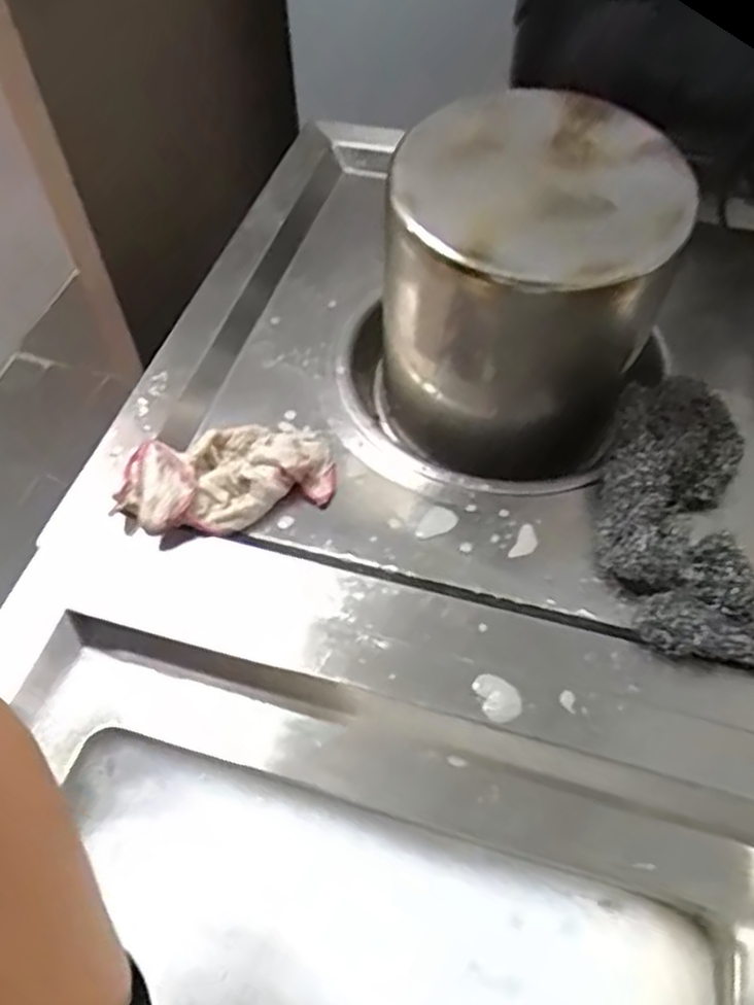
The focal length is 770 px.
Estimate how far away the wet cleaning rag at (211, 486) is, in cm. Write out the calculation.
Endpoints: (113, 496), (335, 468)
True size ≈ 17.0 cm
Apparent size = √((335 - 113)² + (496 - 468)²) = 224 px
Depth = focal length · true size / apparent size = 770 · 17.0 / 224 = 58.4 cm
